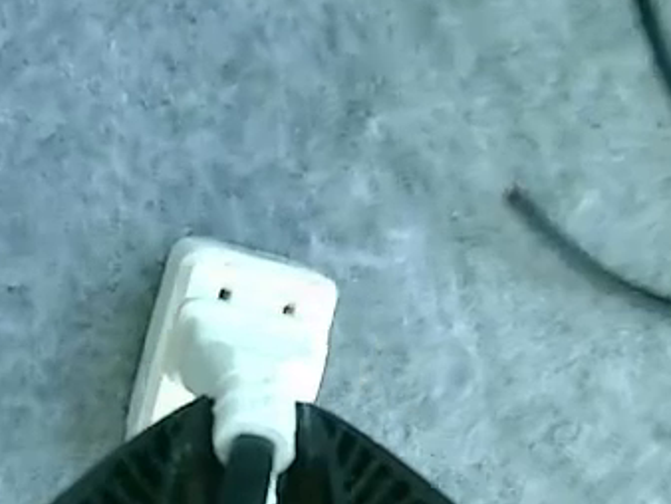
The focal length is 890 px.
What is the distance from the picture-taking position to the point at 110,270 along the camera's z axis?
0.17 m

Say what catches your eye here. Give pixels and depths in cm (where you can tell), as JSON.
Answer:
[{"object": "white outlet block", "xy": [257, 272], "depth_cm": 15.2}, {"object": "white plug", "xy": [247, 366]}]

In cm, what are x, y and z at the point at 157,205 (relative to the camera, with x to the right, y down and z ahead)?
(-3.3, -0.9, 16.8)

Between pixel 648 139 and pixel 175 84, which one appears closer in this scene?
pixel 175 84

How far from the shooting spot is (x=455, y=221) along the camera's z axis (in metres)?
0.19

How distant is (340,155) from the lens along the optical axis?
0.18m

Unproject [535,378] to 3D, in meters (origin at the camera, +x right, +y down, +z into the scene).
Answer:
(0.045, 0.028, 0.200)

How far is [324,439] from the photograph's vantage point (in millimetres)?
118

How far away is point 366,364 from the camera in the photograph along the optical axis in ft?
0.61

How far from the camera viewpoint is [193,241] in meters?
0.17

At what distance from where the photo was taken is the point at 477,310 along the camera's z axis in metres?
0.19

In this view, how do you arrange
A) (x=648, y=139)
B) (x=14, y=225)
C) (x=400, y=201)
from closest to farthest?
(x=14, y=225) → (x=400, y=201) → (x=648, y=139)

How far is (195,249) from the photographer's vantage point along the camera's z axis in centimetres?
15.9

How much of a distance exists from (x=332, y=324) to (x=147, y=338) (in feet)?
0.12

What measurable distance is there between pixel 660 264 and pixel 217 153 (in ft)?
0.35

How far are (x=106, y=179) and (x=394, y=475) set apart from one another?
84 mm

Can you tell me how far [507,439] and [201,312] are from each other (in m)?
0.09

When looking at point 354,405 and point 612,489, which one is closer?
point 354,405
